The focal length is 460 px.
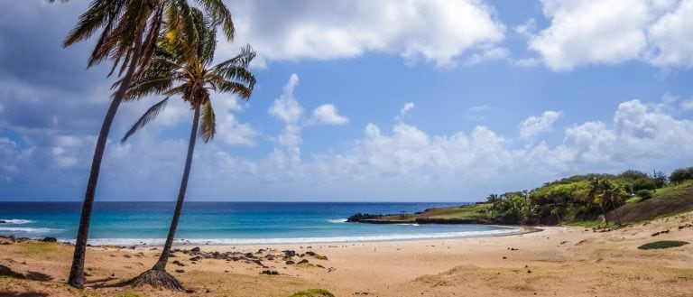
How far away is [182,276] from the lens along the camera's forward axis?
57.1 ft

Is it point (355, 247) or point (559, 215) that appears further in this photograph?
point (559, 215)

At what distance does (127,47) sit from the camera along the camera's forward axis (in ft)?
46.1

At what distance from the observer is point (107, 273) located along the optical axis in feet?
54.4

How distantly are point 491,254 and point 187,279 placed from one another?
22.3m

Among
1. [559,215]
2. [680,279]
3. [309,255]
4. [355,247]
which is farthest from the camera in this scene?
[559,215]

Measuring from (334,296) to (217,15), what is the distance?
973cm

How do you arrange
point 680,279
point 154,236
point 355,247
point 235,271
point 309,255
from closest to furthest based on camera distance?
point 680,279 → point 235,271 → point 309,255 → point 355,247 → point 154,236

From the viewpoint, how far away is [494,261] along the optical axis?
27.7 m

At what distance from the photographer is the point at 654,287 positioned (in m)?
12.7

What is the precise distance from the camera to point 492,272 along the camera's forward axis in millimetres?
16359

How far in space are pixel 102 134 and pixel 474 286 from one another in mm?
12272

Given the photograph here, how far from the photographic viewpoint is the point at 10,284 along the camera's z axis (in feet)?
32.1

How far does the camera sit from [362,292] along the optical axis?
16500 millimetres

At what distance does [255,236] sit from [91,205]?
44.5 metres

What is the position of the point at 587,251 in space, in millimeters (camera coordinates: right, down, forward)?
(14135, 6024, 27062)

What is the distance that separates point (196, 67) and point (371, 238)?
3993 centimetres

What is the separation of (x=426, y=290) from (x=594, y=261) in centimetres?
1056

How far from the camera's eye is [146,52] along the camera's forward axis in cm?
1441

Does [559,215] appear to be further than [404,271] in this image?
Yes

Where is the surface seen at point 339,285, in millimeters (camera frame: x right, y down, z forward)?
(-270, 5481, 18469)

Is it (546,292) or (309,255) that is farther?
(309,255)

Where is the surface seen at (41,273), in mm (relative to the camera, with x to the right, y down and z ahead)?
(-10194, 4198, 15469)
